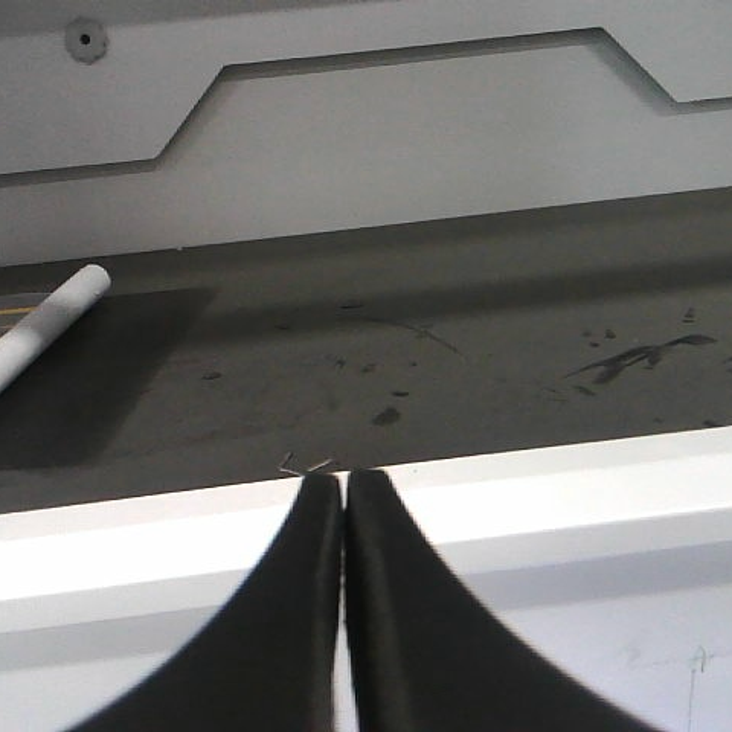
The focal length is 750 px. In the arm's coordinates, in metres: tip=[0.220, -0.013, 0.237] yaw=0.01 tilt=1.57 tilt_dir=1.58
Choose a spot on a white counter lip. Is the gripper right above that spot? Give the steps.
White counter lip: pixel (558, 488)
Spot straight below the gripper: below the image
Offset right in the image: about 0.098 m
Offset up in the image: about 0.210 m
Image right, in the arm's axes = (cos(yaw), sin(yaw)) = (cos(0.01), sin(0.01)) = (1.000, 0.010)
Image up, in the arm's axes = (-sin(yaw), cos(yaw)) = (-0.010, 1.000)
Move = offset right * image right + offset up * image up = 0.098 * (1.000, 0.010) + 0.210 * (-0.010, 1.000) = (0.096, 0.211) m
New position = tip + move = (0.220, -0.013) + (0.096, 0.211) = (0.316, 0.198) m
Distance to move = sqrt(0.096^2 + 0.211^2) = 0.232 m
Lined up (within 0.02 m)? 0.232 >= 0.02, so no
